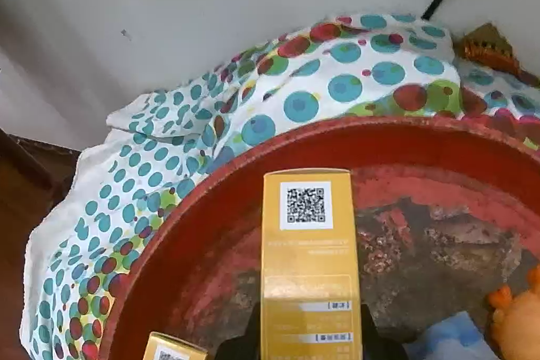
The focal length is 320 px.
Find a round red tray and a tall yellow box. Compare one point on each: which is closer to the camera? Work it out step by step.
Round red tray: at (457, 208), depth ≈ 18.9 cm
Tall yellow box: at (311, 336), depth ≈ 9.0 cm
Compare the depths: 9.0 < 18.9
Closer to the camera: tall yellow box
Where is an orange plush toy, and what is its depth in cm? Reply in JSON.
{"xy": [539, 329], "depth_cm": 11.2}
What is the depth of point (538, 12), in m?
0.186
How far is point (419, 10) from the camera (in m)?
0.245
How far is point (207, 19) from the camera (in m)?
0.334
